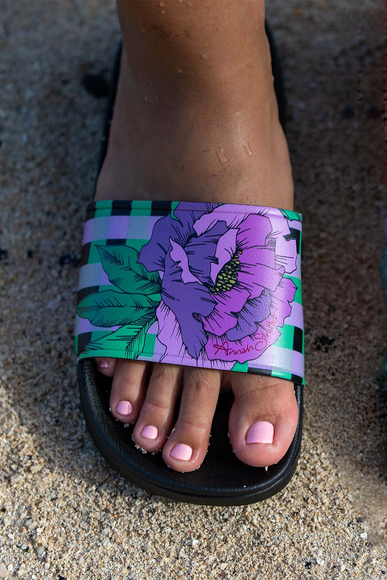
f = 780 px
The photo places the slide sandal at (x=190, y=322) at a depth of 340 mm.
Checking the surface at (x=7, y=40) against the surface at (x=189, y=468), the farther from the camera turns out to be the surface at (x=7, y=40).
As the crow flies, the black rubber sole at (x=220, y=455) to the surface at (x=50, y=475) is 78 mm.
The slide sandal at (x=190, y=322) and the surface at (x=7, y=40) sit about 233 mm from each other.
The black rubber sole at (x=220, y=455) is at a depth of 336 mm.
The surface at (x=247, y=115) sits 356 mm from the camera.
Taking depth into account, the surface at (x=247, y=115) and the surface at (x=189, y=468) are 160 mm apart.
